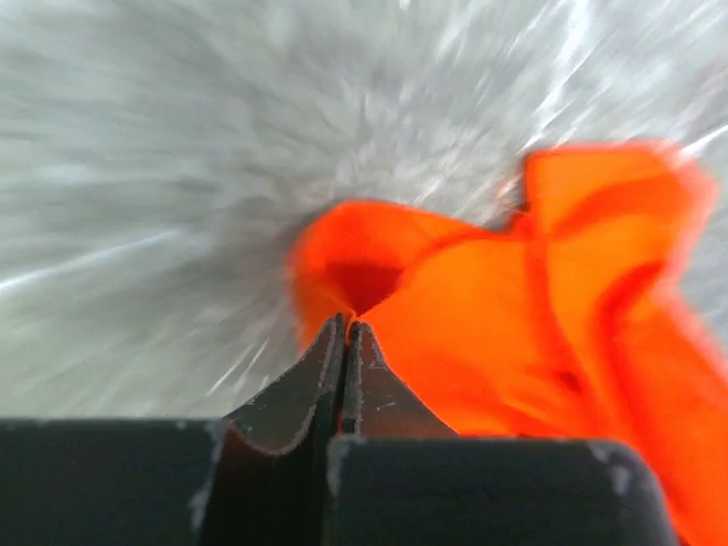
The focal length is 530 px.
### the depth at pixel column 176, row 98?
156 mm.

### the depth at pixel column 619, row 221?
274 mm.

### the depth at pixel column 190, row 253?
181 mm.

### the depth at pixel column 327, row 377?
102 mm.

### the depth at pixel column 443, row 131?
213 mm.

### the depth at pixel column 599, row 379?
299 mm.

